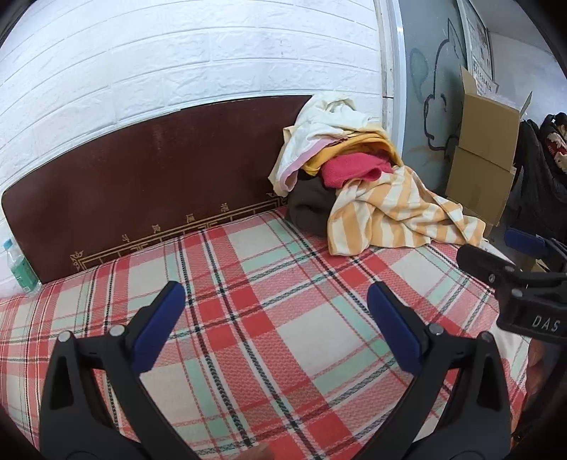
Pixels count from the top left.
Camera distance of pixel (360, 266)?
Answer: Roughly 32.7 centimeters.
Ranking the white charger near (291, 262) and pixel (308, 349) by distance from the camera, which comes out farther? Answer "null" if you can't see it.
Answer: null
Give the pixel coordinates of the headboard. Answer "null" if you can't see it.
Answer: (159, 170)
